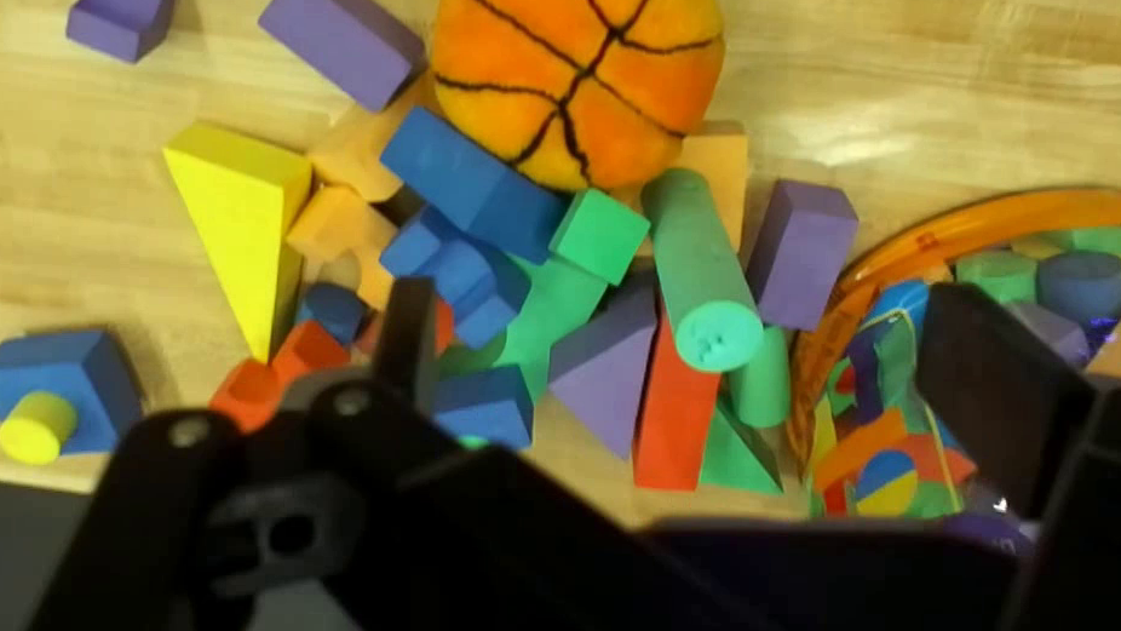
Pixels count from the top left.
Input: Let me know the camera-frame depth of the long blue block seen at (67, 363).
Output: About 56.9 cm.
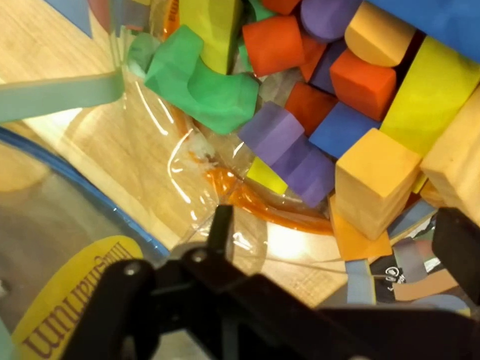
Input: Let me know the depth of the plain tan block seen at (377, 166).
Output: About 21.6 cm.
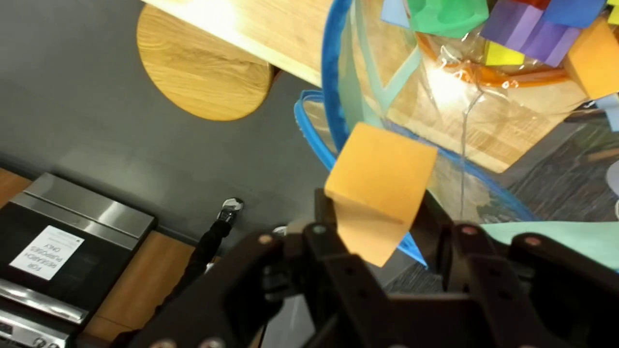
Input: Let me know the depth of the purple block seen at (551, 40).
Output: About 31.9 cm.
